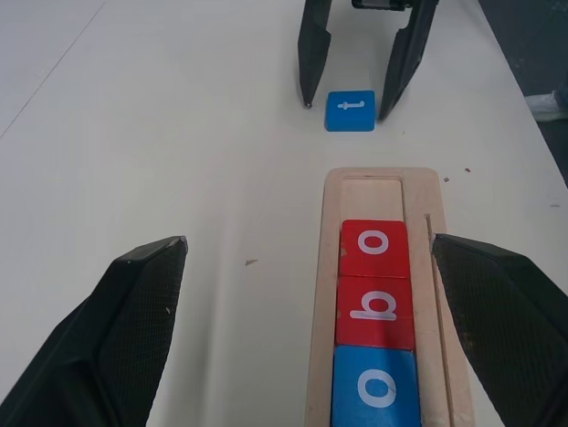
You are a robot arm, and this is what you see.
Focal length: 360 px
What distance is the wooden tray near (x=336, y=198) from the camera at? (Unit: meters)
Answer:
Roughly 0.189 m
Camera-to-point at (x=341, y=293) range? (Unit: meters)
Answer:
Roughly 0.149 m
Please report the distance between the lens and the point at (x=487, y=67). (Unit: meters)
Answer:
Roughly 0.240 m
